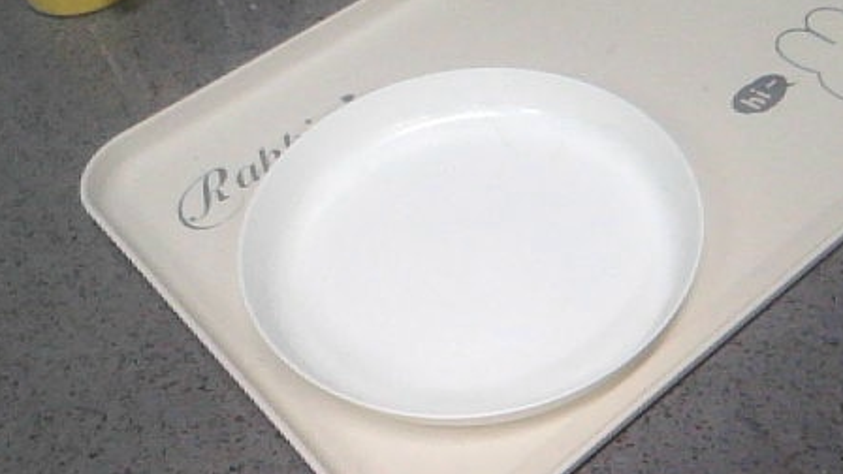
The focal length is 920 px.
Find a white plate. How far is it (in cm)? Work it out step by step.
Location: (475, 241)
Edges: (241, 245), (700, 245)
Span in the image = 700 − 241 = 459 px
Physical span ≈ 18.0 cm
Depth = focal length × physical span / span in the image = 920 × 18.0 / 459 = 36.1 cm
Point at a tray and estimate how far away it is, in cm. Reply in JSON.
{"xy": [813, 78], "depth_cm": 42.7}
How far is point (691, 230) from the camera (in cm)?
36.2
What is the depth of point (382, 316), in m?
0.361
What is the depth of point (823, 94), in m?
0.420
